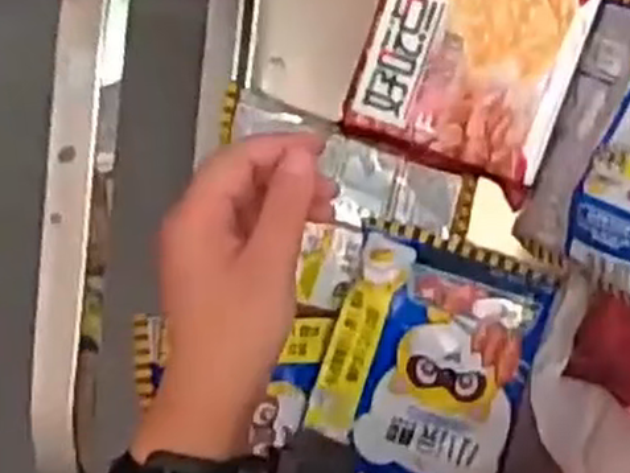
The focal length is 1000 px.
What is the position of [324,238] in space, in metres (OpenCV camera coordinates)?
(0.006, 0.001, 0.619)

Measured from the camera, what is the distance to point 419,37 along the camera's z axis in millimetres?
582

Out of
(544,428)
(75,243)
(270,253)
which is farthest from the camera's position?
(544,428)

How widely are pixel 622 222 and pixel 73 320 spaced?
0.951 ft

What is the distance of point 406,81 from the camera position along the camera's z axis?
58.5 cm

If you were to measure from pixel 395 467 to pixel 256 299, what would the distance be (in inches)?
9.68

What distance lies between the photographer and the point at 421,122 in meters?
0.584

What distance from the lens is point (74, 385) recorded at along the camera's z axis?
537mm

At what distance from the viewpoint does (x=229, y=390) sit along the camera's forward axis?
0.411 meters

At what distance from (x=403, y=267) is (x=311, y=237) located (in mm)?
63

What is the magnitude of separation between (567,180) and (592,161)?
0.023m

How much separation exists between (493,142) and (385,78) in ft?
0.240

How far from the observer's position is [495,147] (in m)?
0.575

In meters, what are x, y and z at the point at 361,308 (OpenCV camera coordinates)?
(0.028, 0.043, 0.606)

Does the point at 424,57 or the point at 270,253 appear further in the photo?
the point at 424,57

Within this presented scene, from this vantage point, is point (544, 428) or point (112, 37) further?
point (544, 428)

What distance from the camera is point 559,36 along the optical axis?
1.842ft

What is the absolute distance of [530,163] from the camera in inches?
22.59

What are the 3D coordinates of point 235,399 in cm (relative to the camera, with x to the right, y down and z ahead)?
(-3.1, 6.6, 41.1)

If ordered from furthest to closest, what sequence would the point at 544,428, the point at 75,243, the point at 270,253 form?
1. the point at 544,428
2. the point at 75,243
3. the point at 270,253

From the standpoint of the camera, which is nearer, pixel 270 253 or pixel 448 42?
pixel 270 253

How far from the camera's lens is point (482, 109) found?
574 mm

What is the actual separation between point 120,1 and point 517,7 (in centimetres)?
21.4
